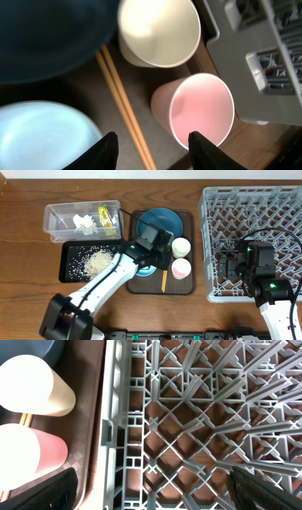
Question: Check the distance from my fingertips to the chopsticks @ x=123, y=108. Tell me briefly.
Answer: It measures 0.113 m.

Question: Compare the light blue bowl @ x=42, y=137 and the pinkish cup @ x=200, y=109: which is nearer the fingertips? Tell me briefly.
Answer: I'd say the pinkish cup.

